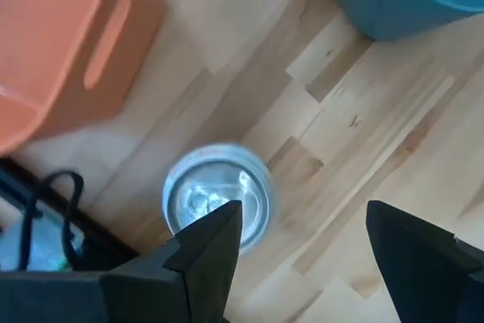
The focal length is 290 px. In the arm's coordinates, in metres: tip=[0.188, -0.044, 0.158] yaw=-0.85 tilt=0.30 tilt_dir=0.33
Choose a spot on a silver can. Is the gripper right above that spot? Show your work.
Silver can: at (216, 195)
Spot straight below the gripper: (273, 170)
Error right in the picture ~ -0.040 m
Error up in the picture ~ 0.000 m
Picture right, in the arm's axes = (cos(yaw), sin(yaw)) = (cos(-0.85), sin(-0.85)) = (0.660, -0.751)
Picture up, in the arm's axes = (-sin(yaw), cos(yaw)) = (0.751, 0.660)
Move = error right * picture right + error up * picture up = -0.040 * (0.660, -0.751) + 0.000 * (0.751, 0.660) = (-0.026, 0.030) m
Target = tip + move = (0.188, -0.044) + (-0.026, 0.030) = (0.162, -0.014) m
Distance to move = sqrt((-0.026)**2 + 0.030**2) = 0.040 m
Lined up (within 0.02 m)? 0.040 >= 0.02, so no
